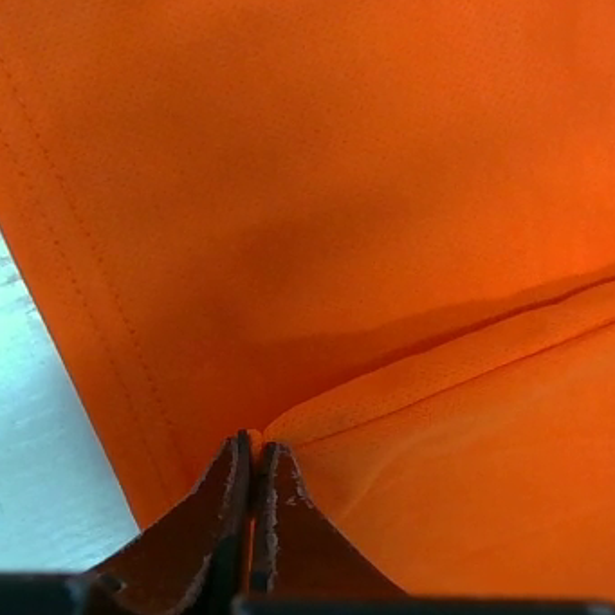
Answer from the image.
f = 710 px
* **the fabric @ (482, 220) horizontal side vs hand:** right
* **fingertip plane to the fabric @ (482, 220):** 6.6 centimetres
